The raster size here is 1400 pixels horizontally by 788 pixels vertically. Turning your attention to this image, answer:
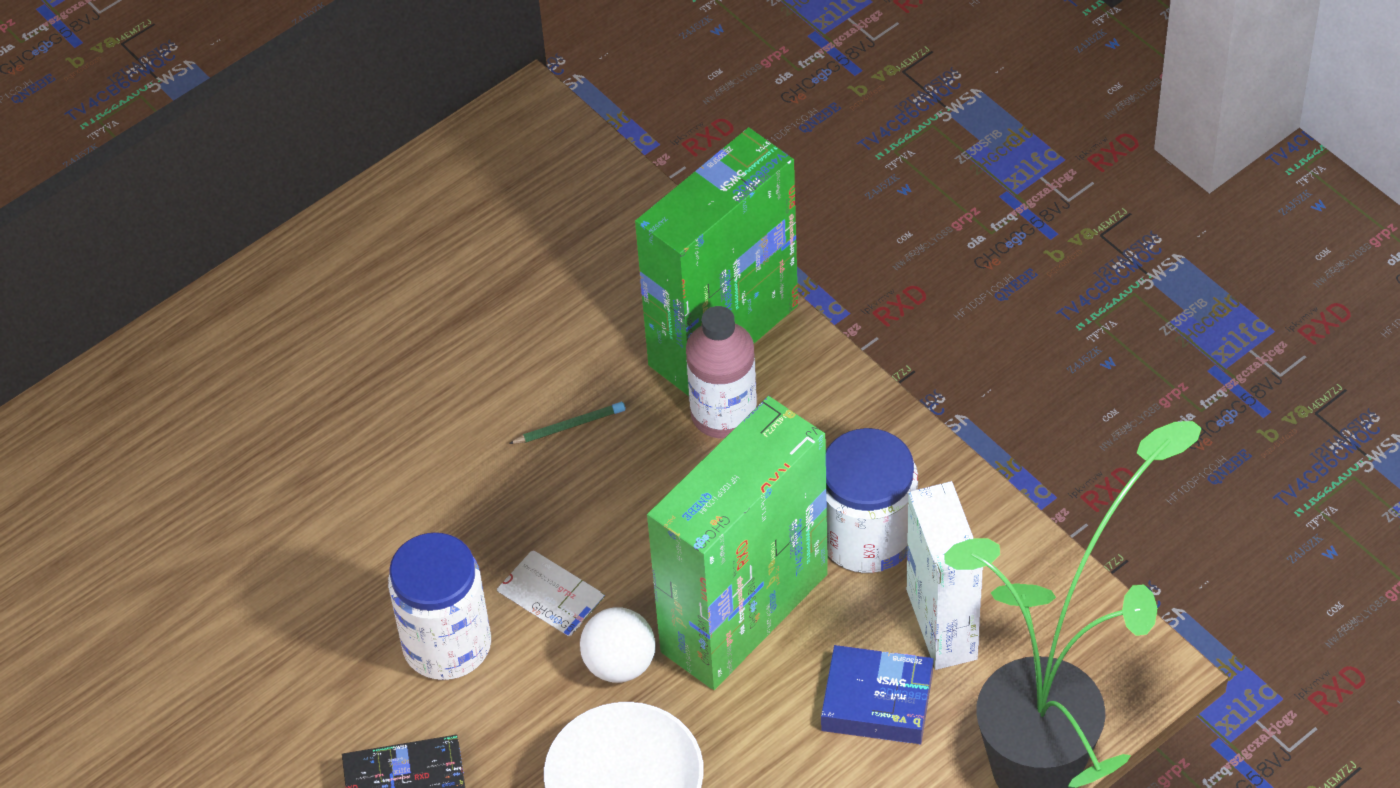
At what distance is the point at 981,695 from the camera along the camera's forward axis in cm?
278.6

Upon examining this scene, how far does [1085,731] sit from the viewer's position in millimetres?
2761

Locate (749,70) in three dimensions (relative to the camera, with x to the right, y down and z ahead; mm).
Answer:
(67, -439, 4433)

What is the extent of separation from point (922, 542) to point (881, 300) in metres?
1.39

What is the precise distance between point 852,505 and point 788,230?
0.993 feet

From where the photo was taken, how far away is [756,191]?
2.96 m

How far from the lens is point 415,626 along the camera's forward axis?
2.86 m

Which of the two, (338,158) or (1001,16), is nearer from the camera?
(338,158)

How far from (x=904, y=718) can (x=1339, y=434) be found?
1.36 m

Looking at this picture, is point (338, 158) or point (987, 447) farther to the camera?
point (987, 447)

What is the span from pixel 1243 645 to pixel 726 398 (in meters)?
1.09

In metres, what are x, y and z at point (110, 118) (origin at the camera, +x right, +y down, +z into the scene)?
(-0.799, -0.374, 4.430)

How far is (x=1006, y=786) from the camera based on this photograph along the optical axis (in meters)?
2.82

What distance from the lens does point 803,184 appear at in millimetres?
4312

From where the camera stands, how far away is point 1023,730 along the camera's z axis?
2.76 metres

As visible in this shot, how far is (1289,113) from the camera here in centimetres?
428.0

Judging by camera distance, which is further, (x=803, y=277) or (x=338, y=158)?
(x=803, y=277)
